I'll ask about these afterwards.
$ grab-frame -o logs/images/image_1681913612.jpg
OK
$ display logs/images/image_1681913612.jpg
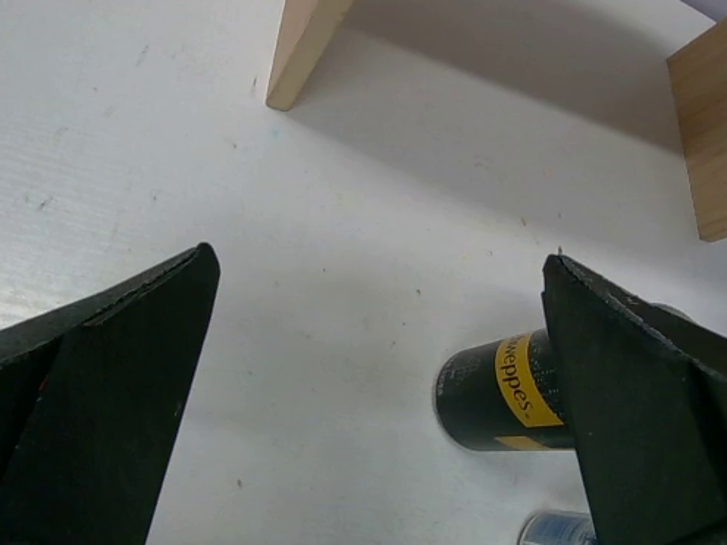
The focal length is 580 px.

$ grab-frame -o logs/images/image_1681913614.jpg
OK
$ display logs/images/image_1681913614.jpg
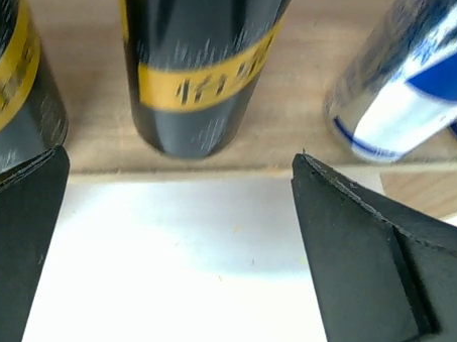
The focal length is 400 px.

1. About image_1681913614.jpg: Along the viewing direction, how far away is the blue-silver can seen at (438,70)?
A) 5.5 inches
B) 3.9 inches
A) 5.5 inches
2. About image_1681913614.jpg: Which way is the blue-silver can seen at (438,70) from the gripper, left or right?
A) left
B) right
B) right
